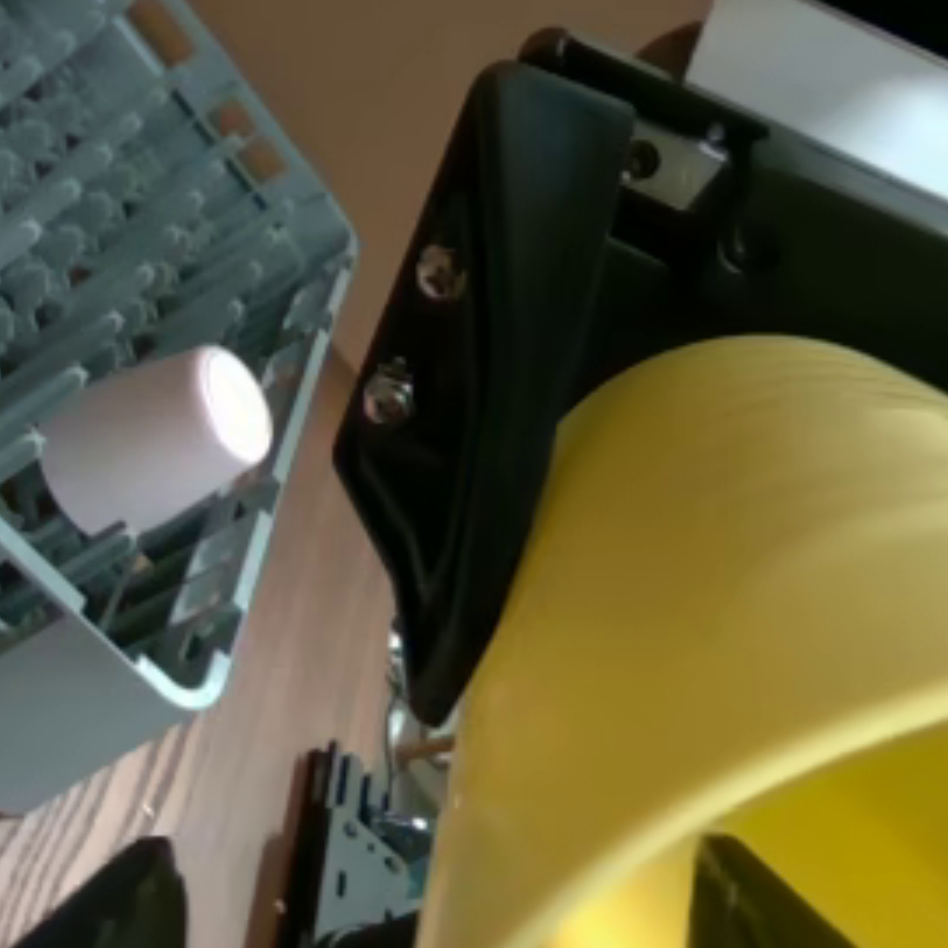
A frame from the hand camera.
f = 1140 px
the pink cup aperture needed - 0.068 meters
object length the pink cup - 0.101 meters
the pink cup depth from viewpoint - 0.479 meters
